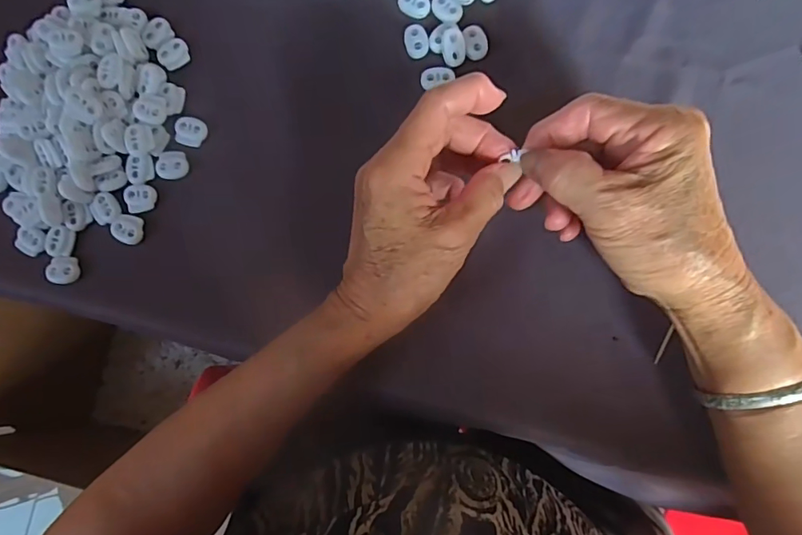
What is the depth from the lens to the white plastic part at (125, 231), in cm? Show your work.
Edges: (109, 229), (144, 229)
Physical span parallel to the image plane ~ 2.4 cm
Span in the image = 144 - 109 = 35 px
Focal length ~ 470 px
Distance = focal length * physical span / span in the image = 470 * 2.4 / 35 = 32.2 cm
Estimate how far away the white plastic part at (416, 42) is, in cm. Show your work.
Edges: (416, 23), (416, 60)
Physical span parallel to the image plane ~ 2.4 cm
Span in the image = 60 - 23 = 37 px
Distance = focal length * physical span / span in the image = 470 * 2.4 / 37 = 30.5 cm
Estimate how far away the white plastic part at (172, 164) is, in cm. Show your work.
Edges: (155, 166), (189, 166)
Physical span parallel to the image plane ~ 2.4 cm
Span in the image = 189 - 155 = 34 px
Distance = focal length * physical span / span in the image = 470 * 2.4 / 34 = 33.2 cm
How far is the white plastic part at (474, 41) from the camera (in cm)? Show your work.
Edges: (472, 24), (478, 61)
Physical span parallel to the image plane ~ 2.4 cm
Span in the image = sqrt((478 - 472)**2 + (61 - 24)**2) = 37 px
Distance = focal length * physical span / span in the image = 470 * 2.4 / 37 = 30.5 cm
